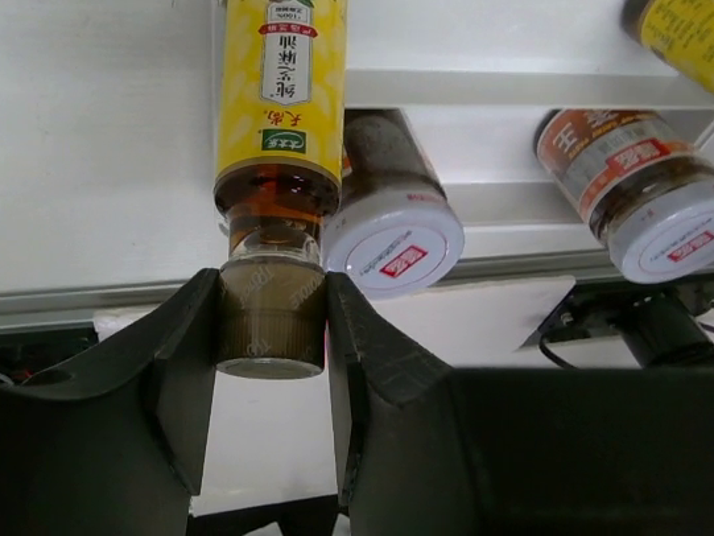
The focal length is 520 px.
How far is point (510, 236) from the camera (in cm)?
40.1
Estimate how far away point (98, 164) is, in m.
0.286
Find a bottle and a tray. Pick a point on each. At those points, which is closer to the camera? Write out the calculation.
Bottle: at (280, 75), depth ≈ 15.4 cm
Tray: at (474, 81), depth ≈ 27.3 cm
Comparison: 15.4 < 27.3
Closer: bottle
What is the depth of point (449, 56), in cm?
26.4
